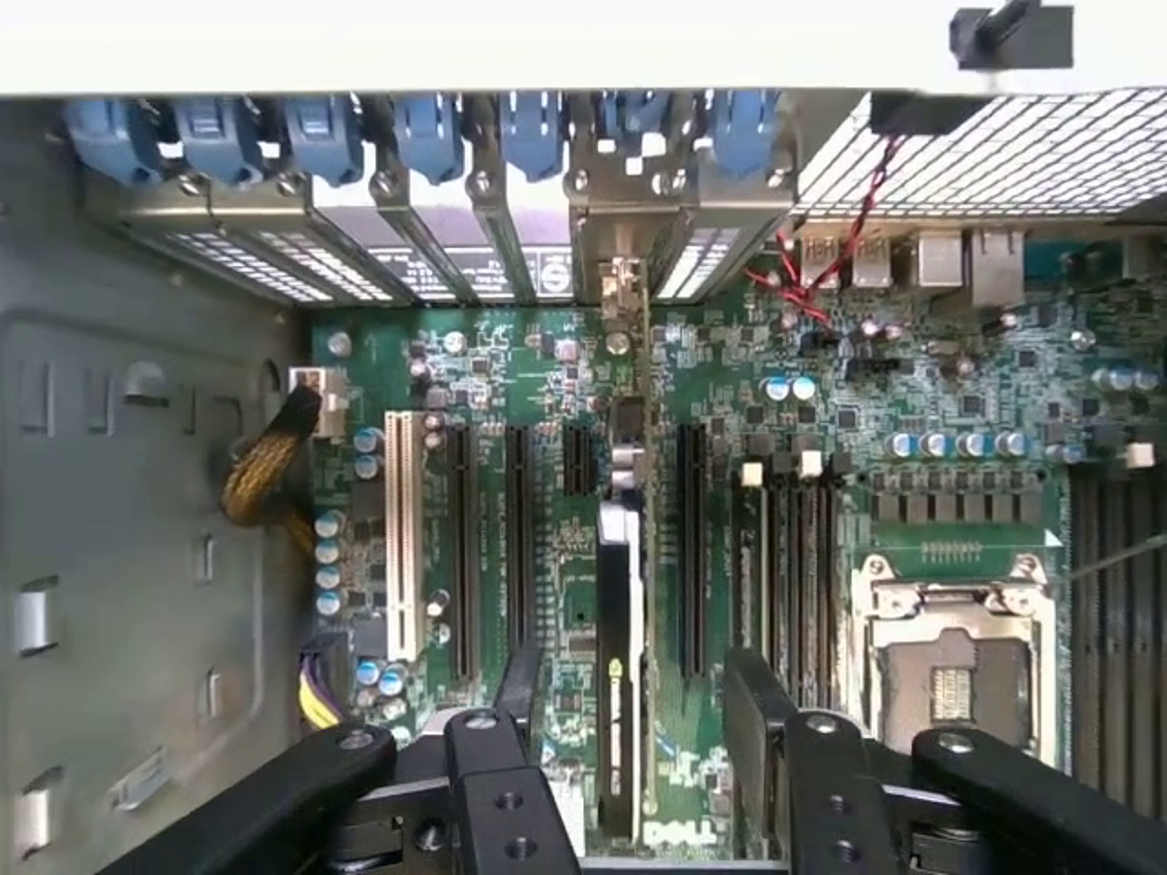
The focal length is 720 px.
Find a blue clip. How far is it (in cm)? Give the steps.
Location: (429, 128)
Edges: (398, 143), (459, 135)
Span in the image = √((459 − 398)² + (143 − 135)²) = 62 px
True span ≈ 1.2 cm
Depth = focal length × true span / span in the image = 720 × 1.2 / 62 = 13.9 cm
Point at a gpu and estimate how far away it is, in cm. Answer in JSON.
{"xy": [620, 677], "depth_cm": 19.1}
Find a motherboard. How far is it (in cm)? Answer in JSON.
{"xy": [857, 420], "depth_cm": 25.8}
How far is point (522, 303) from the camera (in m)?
0.25
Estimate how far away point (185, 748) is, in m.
0.19
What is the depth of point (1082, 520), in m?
0.26
